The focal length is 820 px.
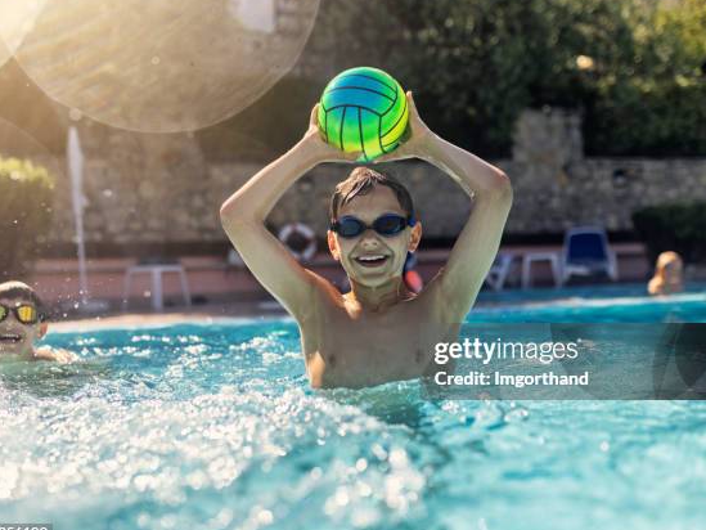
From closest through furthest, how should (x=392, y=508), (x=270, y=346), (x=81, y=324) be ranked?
(x=392, y=508) < (x=270, y=346) < (x=81, y=324)

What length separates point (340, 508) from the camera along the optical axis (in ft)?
7.47

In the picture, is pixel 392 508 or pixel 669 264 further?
pixel 669 264

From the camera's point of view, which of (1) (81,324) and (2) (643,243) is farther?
(2) (643,243)

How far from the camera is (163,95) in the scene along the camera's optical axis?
15.2 m

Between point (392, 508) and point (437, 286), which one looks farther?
point (437, 286)

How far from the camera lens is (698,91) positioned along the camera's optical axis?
59.4 feet

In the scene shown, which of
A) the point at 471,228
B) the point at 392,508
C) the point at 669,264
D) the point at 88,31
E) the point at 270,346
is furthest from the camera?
the point at 88,31

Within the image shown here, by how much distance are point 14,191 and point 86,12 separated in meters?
6.59

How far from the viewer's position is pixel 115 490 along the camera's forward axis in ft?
7.95

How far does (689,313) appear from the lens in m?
8.49

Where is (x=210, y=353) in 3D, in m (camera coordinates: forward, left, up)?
(6.12, 1.07, -0.66)

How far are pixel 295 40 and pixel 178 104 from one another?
3393 millimetres

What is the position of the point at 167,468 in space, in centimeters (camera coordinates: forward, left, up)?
(259, 59, -65)

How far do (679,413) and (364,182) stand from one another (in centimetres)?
156

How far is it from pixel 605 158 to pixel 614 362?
1327 cm

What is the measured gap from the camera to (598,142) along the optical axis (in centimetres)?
1763

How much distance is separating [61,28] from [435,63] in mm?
7090

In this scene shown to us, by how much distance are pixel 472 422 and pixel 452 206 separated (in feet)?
43.0

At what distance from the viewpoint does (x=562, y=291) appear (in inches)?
482

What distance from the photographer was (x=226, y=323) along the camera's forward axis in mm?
8328

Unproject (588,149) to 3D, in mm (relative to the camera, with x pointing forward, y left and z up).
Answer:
(17675, -5093, 2491)

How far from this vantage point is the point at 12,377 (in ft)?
15.4
